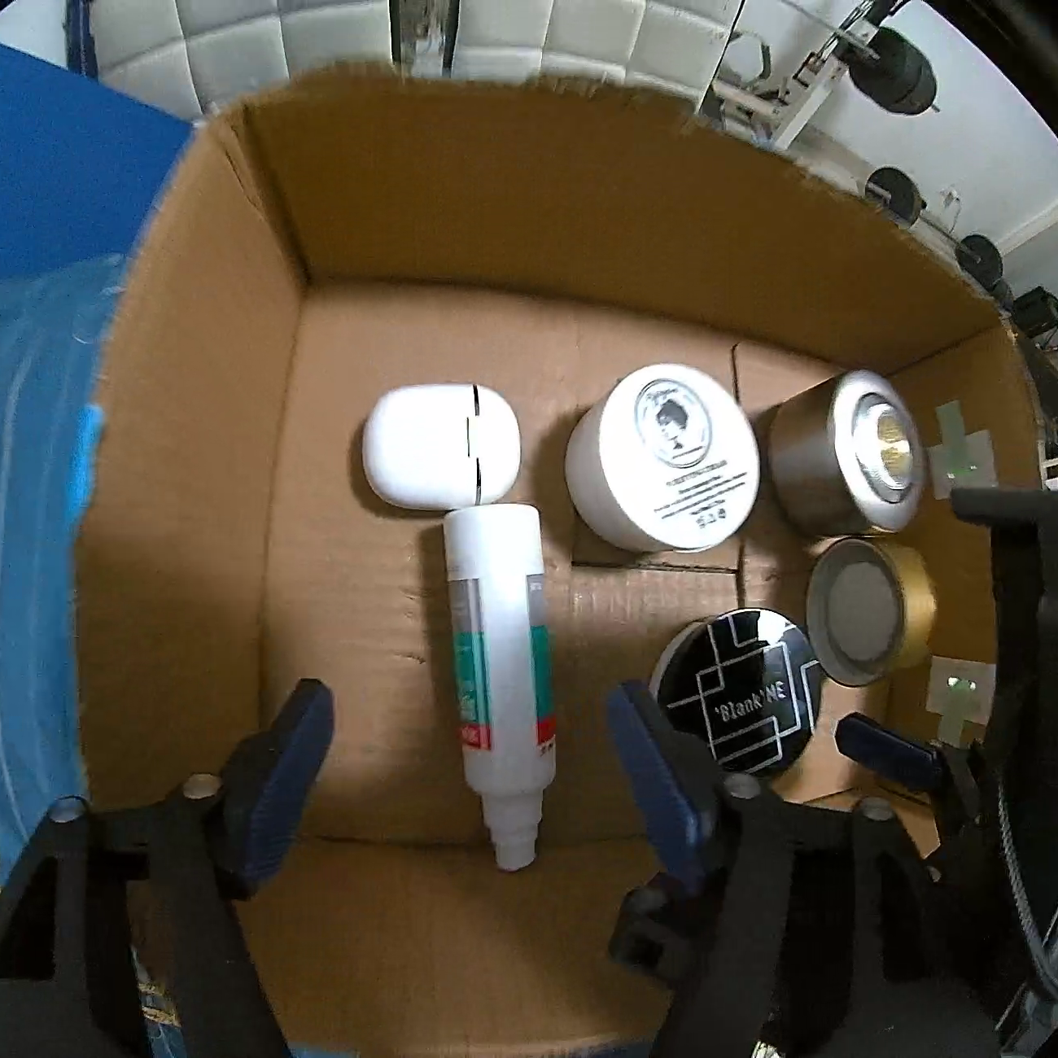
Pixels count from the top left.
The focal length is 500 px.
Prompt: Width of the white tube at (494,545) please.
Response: The breadth of the white tube at (494,545) is about 30 millimetres.

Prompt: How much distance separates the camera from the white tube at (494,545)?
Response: The camera sees the white tube at (494,545) at a depth of 157 millimetres.

